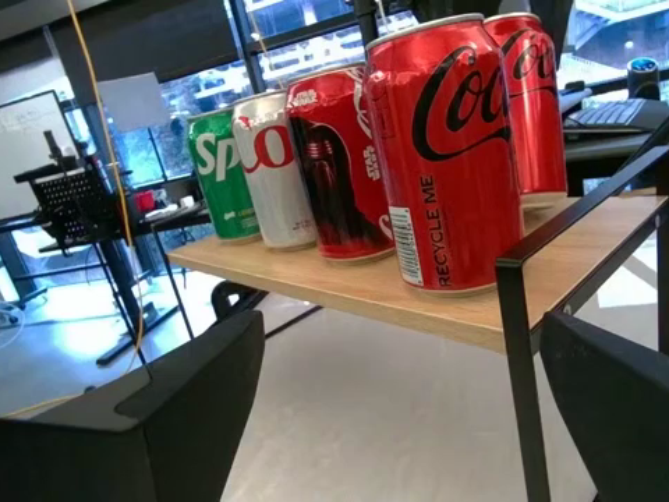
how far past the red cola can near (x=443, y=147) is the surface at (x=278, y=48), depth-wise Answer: 291.7 cm
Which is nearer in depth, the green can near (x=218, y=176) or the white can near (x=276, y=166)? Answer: the white can
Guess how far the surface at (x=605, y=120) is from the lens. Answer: 97.6 cm
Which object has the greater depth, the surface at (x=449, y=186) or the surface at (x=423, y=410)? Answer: the surface at (x=423, y=410)
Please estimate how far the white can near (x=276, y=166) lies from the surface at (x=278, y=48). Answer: 308.4 cm
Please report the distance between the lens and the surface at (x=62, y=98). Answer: 342.2 cm
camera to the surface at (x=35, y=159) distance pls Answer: 357.0 cm
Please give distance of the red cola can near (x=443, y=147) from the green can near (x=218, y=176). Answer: 26.6 cm
